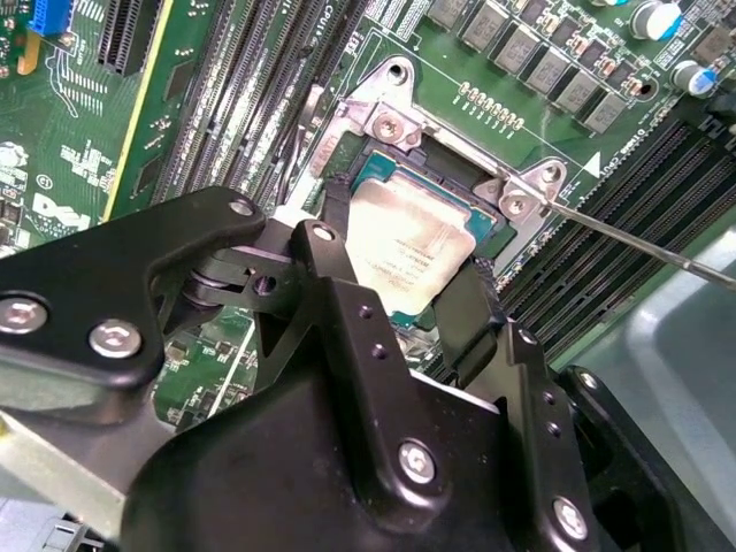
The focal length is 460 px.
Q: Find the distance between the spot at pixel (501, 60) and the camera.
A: approximately 11.7 cm
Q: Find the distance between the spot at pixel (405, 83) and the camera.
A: approximately 12.6 cm
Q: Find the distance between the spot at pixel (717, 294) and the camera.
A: approximately 14.7 cm
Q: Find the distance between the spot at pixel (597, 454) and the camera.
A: approximately 9.9 cm
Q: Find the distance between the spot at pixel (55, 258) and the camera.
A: approximately 6.9 cm
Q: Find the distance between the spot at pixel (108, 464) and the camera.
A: approximately 5.7 cm
